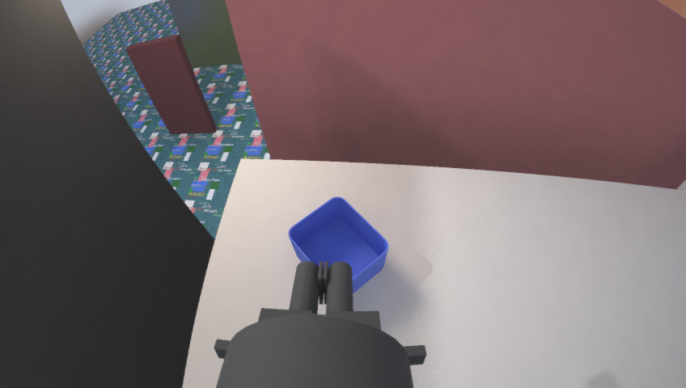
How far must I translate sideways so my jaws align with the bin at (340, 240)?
right: 0.5 cm
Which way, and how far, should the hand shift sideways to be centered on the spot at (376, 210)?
right: 7.0 cm
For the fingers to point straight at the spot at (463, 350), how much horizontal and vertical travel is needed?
right: 19.6 cm; down: 28.6 cm
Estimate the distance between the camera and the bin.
around 52.3 cm
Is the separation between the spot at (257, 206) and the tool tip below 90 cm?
yes
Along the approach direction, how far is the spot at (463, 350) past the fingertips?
around 12.5 cm
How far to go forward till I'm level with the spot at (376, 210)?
around 35.3 cm
